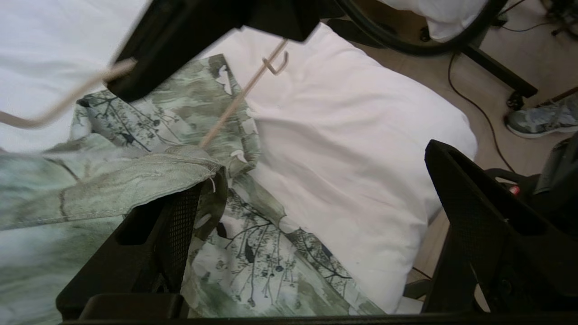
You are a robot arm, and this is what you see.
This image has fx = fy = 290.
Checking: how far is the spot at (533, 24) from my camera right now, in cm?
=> Around 134.2cm.
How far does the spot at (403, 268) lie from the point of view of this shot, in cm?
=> About 37.1cm.
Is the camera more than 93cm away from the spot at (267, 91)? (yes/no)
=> No
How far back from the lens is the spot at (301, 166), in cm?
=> Roughly 36.8cm.
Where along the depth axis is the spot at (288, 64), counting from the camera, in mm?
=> 406mm from the camera.
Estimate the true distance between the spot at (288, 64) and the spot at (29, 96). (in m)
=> Just about 0.323m.
